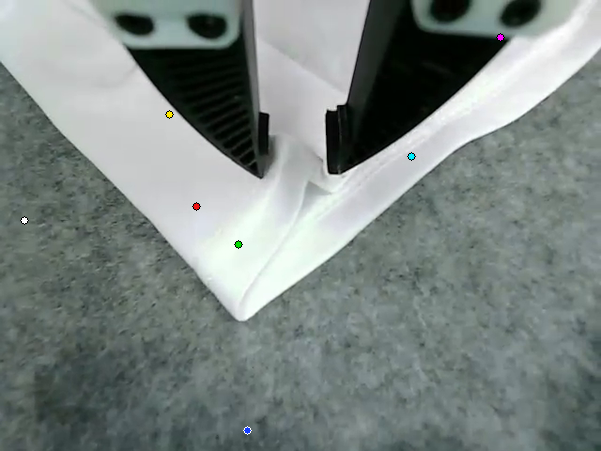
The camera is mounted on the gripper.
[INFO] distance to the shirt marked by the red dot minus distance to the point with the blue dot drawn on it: 2.3 cm
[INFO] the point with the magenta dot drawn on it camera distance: 7.6 cm
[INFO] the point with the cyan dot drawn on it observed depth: 13.9 cm
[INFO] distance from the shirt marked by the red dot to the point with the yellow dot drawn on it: 3.6 cm
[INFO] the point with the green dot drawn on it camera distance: 12.6 cm
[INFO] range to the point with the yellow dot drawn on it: 14.4 cm
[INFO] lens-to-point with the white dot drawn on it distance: 13.5 cm
